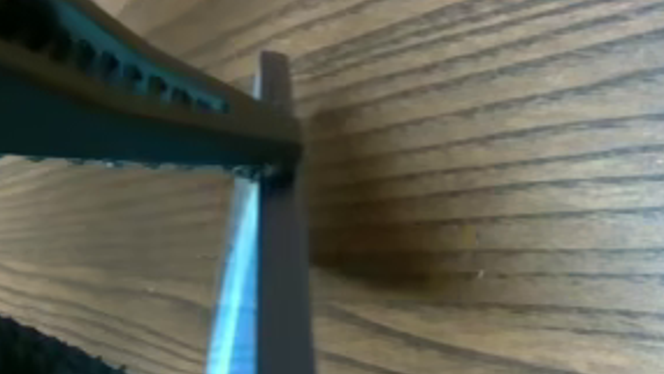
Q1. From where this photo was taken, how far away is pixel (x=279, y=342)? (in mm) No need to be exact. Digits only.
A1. 93

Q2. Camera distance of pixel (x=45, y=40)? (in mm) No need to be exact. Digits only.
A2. 139

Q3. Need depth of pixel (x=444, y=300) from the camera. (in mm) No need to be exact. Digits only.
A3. 208

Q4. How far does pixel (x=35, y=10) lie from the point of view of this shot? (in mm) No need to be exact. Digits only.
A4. 138

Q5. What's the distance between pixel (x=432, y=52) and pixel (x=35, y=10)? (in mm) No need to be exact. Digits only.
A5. 119

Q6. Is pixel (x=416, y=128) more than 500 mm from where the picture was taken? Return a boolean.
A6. false

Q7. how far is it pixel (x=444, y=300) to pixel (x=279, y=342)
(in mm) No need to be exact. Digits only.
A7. 121

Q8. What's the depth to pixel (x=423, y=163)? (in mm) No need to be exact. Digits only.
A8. 219

